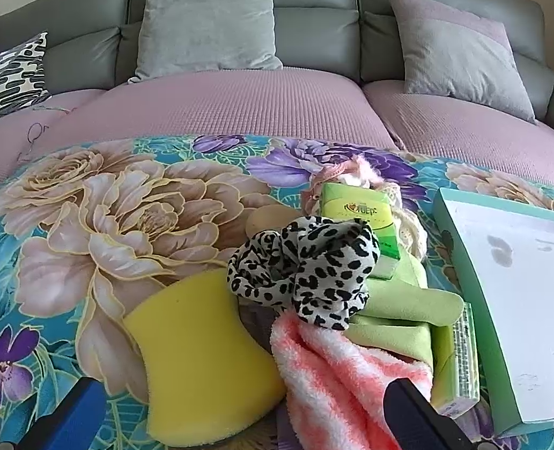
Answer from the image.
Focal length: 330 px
<question>i need the depth for the spot at (83, 220)
(in mm) Roughly is fine. Use a full sentence.</question>
<answer>The spot at (83, 220) lies at roughly 295 millimeters from the camera.</answer>
<question>i need the depth for the spot at (40, 290)
(in mm) Roughly is fine. Use a full sentence.</question>
<answer>The spot at (40, 290) lies at roughly 225 millimeters from the camera.</answer>
<question>i need the depth for the spotted scrunchie near (306, 269)
(in mm) Roughly is fine. Use a full sentence.</question>
<answer>The spotted scrunchie near (306, 269) lies at roughly 136 millimeters from the camera.</answer>
<question>i need the depth for the pink striped towel near (346, 417)
(in mm) Roughly is fine. Use a full sentence.</question>
<answer>The pink striped towel near (346, 417) lies at roughly 118 millimeters from the camera.</answer>
<question>i need the depth for the yellow sponge near (199, 363)
(in mm) Roughly is fine. Use a full sentence.</question>
<answer>The yellow sponge near (199, 363) lies at roughly 155 millimeters from the camera.</answer>
<question>i need the depth for the spot at (10, 275)
(in mm) Roughly is fine. Use a full sentence.</question>
<answer>The spot at (10, 275) lies at roughly 236 millimeters from the camera.</answer>
<question>What's the spatial distance between the spot at (449, 277) and the pink striped towel near (346, 417) in mm? Roughly is fine. Use a full sentence.</question>
<answer>The distance of the spot at (449, 277) from the pink striped towel near (346, 417) is about 183 millimeters.</answer>
<question>Need depth of the spot at (113, 258) from the camera. (in mm) Roughly is fine. Use a full sentence.</question>
<answer>The estimated depth of the spot at (113, 258) from the camera is 255 millimeters.</answer>
